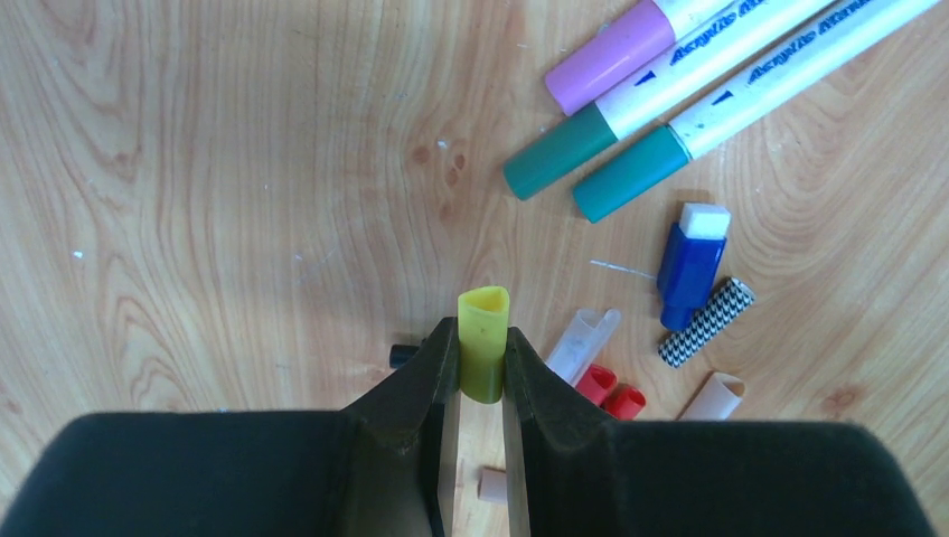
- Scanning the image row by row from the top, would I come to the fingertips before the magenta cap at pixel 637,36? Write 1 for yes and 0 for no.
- 0.
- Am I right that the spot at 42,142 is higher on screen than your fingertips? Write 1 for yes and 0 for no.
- 1.
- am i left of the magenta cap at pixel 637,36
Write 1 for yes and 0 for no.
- 1
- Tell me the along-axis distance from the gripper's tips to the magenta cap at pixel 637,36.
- Around 3.4 cm forward.
